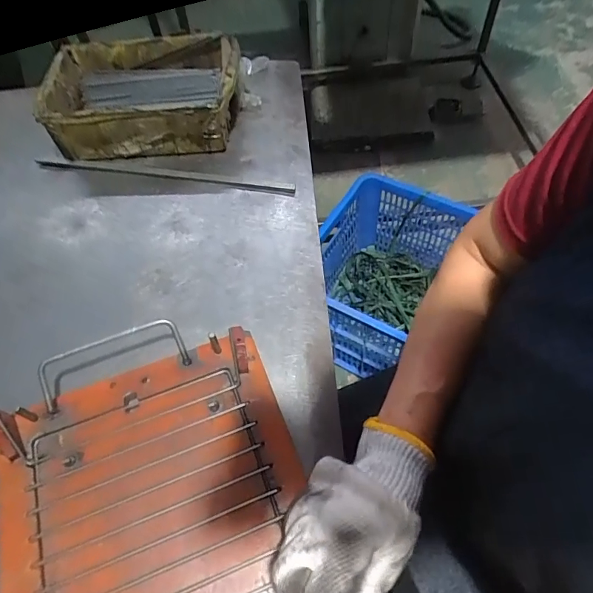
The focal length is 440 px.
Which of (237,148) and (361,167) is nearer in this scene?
(237,148)

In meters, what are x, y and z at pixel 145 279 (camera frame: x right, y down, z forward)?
(-0.170, -0.019, 0.499)

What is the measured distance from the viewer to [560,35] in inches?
64.58

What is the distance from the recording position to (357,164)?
1545 millimetres

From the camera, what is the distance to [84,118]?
543 millimetres

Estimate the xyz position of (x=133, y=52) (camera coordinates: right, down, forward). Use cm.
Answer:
(-23.8, -35.7, 64.9)

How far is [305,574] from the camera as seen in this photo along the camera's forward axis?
0.278 m

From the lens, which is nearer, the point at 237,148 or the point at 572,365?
the point at 572,365

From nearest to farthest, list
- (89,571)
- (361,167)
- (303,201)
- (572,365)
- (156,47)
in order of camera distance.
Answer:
(572,365) → (89,571) → (303,201) → (156,47) → (361,167)

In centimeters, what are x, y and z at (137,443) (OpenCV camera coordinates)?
(-14.1, 13.0, 39.4)

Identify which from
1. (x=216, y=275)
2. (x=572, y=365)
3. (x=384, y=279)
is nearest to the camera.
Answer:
(x=572, y=365)

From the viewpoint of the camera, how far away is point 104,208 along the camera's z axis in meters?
0.560

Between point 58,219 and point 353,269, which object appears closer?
point 58,219

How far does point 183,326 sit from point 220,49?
0.392 meters

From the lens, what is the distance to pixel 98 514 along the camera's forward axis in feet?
1.192

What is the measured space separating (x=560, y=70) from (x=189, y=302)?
1.751 m

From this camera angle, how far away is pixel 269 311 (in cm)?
47.3

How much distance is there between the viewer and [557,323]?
26.8 centimetres

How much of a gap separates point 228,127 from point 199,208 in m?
0.131

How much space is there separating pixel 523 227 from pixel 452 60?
144.4 cm

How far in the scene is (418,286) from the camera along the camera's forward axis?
120.3cm

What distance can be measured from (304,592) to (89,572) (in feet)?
0.594

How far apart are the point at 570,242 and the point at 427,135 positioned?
136.1 centimetres
